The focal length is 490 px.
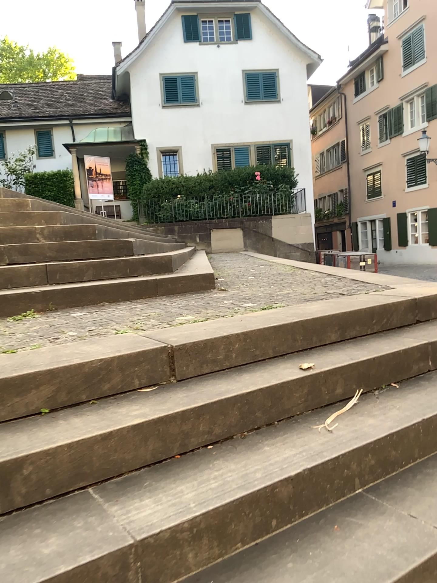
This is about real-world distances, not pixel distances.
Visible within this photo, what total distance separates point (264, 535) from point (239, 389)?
49 centimetres

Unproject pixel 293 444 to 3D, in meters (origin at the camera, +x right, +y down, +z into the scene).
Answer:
(0.25, 0.52, 1.59)

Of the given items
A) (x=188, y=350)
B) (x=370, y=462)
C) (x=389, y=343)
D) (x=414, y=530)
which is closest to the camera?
(x=414, y=530)

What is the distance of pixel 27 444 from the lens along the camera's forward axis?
1.38 meters

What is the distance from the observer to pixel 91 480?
1.42 meters

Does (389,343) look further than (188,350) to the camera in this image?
Yes

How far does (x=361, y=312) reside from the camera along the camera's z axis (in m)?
2.50

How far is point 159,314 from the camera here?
256 cm

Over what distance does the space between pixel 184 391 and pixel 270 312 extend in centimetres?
78

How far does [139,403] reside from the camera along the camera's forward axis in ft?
5.40

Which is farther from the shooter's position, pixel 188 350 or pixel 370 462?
pixel 188 350

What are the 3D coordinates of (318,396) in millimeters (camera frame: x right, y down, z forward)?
(402, 442, 1932)

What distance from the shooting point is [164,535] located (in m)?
1.18

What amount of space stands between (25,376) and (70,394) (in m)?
0.17

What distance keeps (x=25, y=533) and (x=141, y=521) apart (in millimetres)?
287

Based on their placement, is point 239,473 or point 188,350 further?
point 188,350

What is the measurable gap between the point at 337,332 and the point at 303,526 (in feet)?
3.81

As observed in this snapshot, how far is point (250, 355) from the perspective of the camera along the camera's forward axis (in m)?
2.10

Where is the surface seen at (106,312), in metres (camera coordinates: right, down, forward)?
(-0.62, 0.15, 2.72)

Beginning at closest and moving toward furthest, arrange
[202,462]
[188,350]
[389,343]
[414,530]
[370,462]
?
1. [414,530]
2. [202,462]
3. [370,462]
4. [188,350]
5. [389,343]

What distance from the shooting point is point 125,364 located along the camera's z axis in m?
1.80

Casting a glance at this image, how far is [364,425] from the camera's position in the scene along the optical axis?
5.60 feet

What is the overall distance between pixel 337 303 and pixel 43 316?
1589 millimetres
